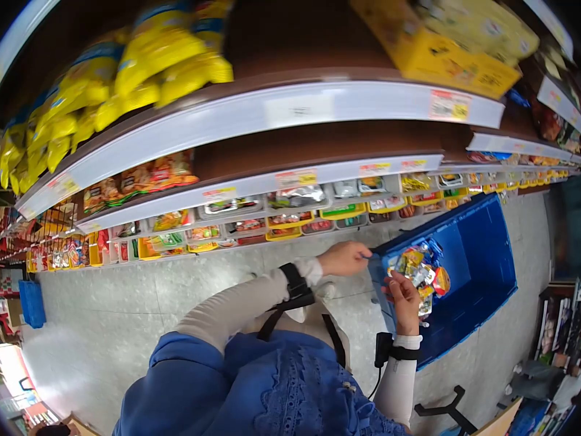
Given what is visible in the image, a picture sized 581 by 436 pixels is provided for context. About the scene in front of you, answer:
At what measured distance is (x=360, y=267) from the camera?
392mm

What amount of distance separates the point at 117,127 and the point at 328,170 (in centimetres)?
33.5

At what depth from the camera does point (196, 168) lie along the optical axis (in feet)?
1.263

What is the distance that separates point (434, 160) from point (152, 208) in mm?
586

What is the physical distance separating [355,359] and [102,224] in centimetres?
146.2

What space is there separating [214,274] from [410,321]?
120.5 centimetres

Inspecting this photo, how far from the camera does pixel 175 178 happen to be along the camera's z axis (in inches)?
13.39

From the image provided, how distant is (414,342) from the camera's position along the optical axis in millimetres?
335

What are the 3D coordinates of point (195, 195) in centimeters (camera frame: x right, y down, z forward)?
(-17.5, -4.2, 38.4)

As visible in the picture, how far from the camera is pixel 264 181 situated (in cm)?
38.0

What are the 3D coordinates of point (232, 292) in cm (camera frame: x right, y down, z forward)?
(-8.5, 10.9, 30.5)

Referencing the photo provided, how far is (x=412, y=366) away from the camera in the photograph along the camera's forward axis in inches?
12.47

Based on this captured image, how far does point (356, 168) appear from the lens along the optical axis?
38.6cm

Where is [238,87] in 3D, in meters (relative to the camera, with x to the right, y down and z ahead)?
(-0.048, -0.121, 0.177)

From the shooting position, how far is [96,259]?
3.591 feet

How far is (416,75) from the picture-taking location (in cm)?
16.6
